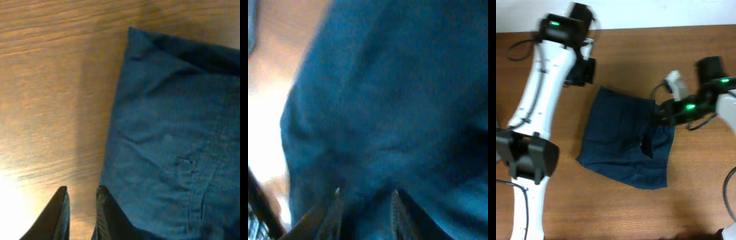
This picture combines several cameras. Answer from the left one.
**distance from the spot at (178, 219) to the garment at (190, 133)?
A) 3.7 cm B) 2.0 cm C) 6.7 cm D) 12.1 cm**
D) 12.1 cm

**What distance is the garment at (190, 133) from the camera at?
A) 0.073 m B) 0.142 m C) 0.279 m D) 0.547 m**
C) 0.279 m

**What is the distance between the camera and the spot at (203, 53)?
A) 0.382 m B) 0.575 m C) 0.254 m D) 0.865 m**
C) 0.254 m

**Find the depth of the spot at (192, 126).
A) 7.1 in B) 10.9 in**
B) 10.9 in

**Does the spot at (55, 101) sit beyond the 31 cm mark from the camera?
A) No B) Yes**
A) No

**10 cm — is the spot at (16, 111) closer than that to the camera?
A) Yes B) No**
B) No

